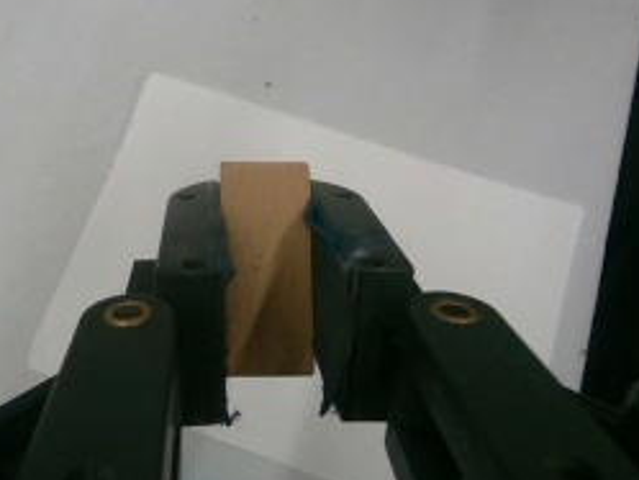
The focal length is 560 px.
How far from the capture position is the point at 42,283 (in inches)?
6.33

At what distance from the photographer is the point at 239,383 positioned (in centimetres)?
15.9

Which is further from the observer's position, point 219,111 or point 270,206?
point 219,111

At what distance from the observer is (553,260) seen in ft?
0.601

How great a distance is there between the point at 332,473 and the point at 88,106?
0.460ft

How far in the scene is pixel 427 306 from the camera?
0.271 feet

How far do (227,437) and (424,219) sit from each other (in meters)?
0.090

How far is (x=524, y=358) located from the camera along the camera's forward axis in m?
0.073

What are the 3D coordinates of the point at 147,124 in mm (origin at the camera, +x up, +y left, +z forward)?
(39, 58, 182)

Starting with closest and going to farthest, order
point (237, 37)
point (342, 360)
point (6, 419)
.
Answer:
point (6, 419) → point (342, 360) → point (237, 37)

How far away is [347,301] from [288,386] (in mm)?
84

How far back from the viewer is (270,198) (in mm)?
103

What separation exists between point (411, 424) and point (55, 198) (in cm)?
13.8

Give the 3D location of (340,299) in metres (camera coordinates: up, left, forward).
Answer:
(-0.009, -0.003, 0.088)

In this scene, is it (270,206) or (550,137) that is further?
(550,137)

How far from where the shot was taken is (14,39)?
0.613 ft

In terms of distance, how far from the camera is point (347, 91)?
0.194 metres

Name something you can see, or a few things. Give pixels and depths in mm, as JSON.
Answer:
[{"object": "small wooden block", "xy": [268, 268], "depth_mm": 102}]
